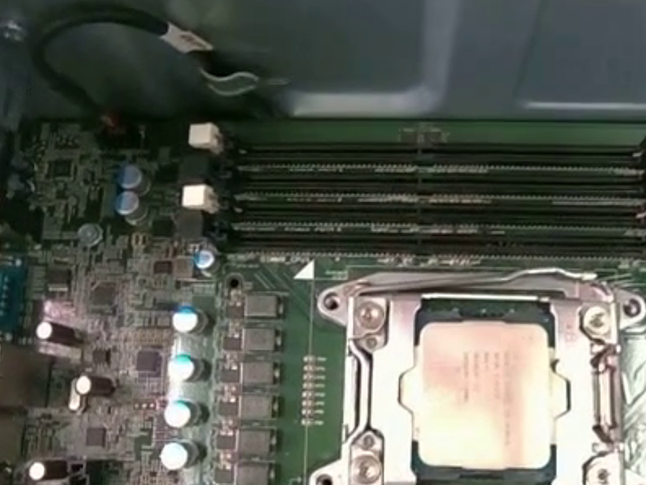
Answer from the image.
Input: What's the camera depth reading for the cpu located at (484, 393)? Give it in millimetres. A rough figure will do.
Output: 185
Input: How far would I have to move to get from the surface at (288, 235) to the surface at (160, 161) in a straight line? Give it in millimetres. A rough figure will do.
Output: 53
